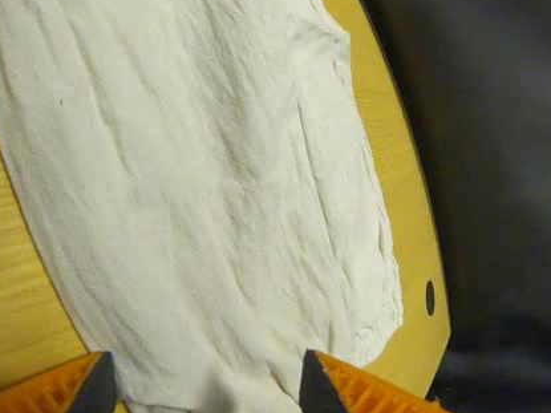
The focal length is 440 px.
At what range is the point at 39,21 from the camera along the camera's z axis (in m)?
0.127

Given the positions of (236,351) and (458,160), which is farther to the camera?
(458,160)

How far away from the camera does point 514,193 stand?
57.8cm

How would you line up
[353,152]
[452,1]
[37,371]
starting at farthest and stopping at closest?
1. [452,1]
2. [353,152]
3. [37,371]

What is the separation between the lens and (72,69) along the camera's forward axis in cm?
13.9

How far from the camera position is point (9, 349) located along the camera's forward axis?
0.107 meters

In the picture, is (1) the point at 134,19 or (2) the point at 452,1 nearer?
(1) the point at 134,19

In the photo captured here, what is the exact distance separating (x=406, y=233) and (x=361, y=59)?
253mm

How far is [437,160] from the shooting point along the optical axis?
0.646 metres

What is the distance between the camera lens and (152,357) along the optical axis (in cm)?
15.0

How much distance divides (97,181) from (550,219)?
0.642 metres

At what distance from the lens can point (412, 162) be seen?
60.6cm

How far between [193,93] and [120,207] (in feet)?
0.253

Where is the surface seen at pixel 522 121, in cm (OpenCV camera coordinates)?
(36.7, -13.0, 53.4)

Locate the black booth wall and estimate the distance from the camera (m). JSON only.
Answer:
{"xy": [549, 251], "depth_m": 0.570}

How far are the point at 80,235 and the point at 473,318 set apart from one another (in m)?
0.739

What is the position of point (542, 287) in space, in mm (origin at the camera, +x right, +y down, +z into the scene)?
(450, 156, 593)

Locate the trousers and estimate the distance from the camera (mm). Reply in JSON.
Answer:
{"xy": [175, 92], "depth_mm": 183}

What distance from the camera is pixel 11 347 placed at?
108 millimetres
